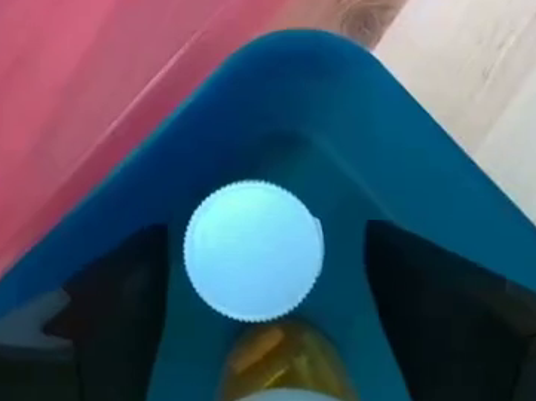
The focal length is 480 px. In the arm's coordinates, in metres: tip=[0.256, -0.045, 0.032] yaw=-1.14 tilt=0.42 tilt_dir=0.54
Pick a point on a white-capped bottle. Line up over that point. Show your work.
White-capped bottle: at (253, 251)
Spot straight below the gripper: (263, 243)
Offset right in the picture ≈ -0.002 m
Offset up in the picture ≈ 0.000 m
Picture right, in the arm's axes = (cos(yaw), sin(yaw)) = (cos(-1.14), sin(-1.14)) = (0.418, -0.909)
Picture up, in the arm's axes = (-sin(yaw), cos(yaw)) = (0.909, 0.418)
Move = offset right * picture right + offset up * picture up = -0.002 * (0.418, -0.909) + 0.000 * (0.909, 0.418) = (-0.001, 0.002) m
Target = tip + move = (0.256, -0.045) + (-0.001, 0.002) = (0.255, -0.043) m
Distance to move = sqrt((-0.001)^2 + 0.002^2) = 0.002 m
Lined up already (within 0.02 m)? 0.002 < 0.02, so yes
